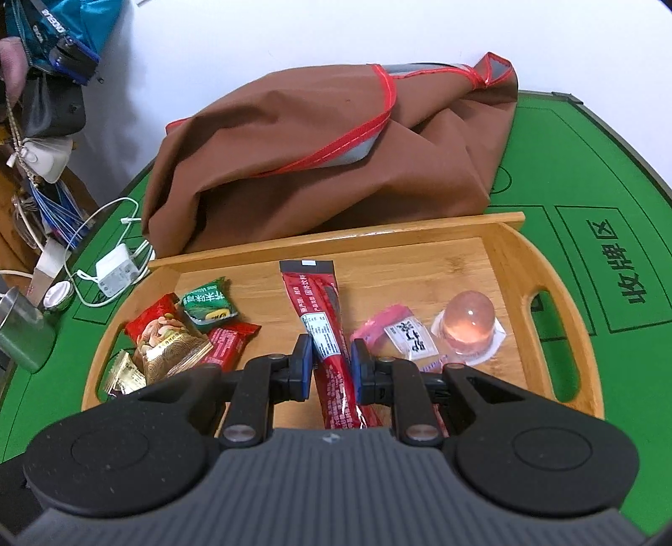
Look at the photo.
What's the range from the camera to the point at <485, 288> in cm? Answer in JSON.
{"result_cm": 21.5}

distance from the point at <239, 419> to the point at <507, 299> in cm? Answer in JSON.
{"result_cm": 20.4}

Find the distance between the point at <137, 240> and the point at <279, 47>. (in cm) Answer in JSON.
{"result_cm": 49.1}

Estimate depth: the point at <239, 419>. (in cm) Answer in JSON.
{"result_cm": 6.1}

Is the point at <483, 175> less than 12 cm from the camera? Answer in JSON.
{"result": false}

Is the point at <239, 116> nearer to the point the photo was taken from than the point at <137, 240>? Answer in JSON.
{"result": true}

